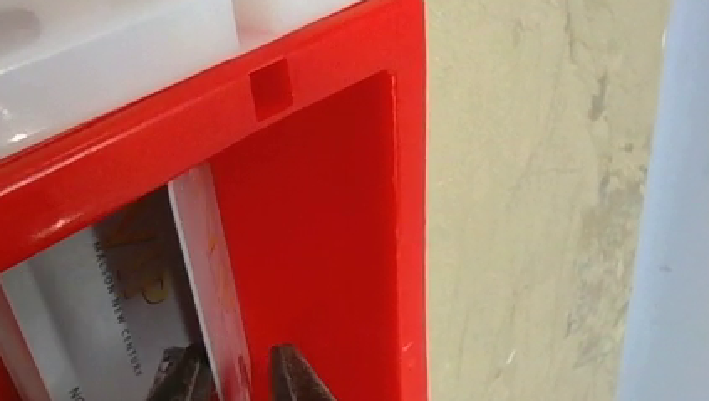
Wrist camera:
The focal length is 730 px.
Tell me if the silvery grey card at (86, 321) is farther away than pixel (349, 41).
Yes.
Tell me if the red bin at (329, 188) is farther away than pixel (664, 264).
No.
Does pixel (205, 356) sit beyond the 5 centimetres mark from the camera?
Yes.
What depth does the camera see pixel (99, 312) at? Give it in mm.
155
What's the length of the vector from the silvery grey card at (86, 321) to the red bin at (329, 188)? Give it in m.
0.061
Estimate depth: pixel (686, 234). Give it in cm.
50.4
